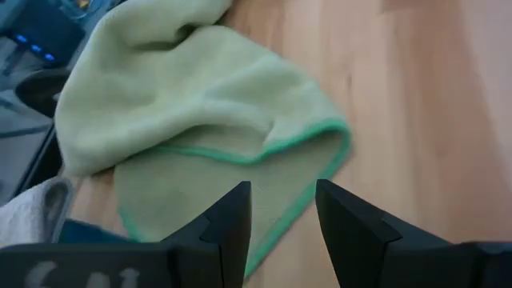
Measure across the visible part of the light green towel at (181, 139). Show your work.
Real size ≈ 16.4 cm
Endpoints: (120, 204), (268, 50)
Size in pixels = √((268 − 120)² + (204 − 50)²) = 214 px
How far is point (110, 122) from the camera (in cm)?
20.1
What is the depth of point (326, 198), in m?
0.091
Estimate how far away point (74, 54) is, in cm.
270.7
